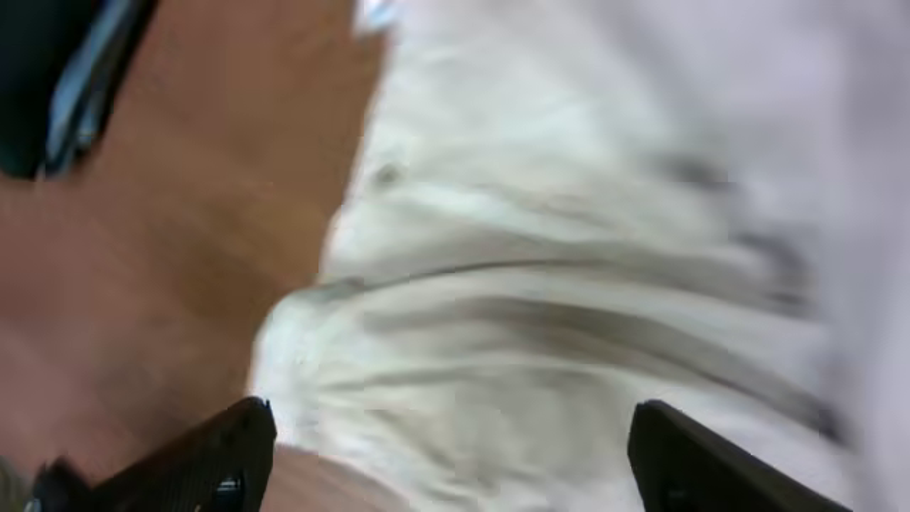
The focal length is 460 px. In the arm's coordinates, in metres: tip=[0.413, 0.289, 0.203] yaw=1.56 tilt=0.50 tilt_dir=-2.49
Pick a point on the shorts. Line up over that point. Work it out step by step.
Shorts: at (569, 286)
Spot straight below the gripper: (557, 297)
Error right in the picture ≈ 0.008 m
Error up in the picture ≈ 0.007 m
Picture right, in the arm's axes = (cos(yaw), sin(yaw)) = (cos(1.56), sin(1.56)) = (0.011, 1.000)
Picture up, in the arm's axes = (-sin(yaw), cos(yaw)) = (-1.000, 0.011)
Move = error right × picture right + error up × picture up = 0.008 × (0.011, 1.000) + 0.007 × (-1.000, 0.011) = (-0.007, 0.008) m
New position = tip + move = (0.413, 0.289) + (-0.007, 0.008) = (0.406, 0.297) m
Length of the move = √((-0.007)² + 0.008²) = 0.011 m
Lined up before moving (within 0.02 m)? 0.011 < 0.02, so yes
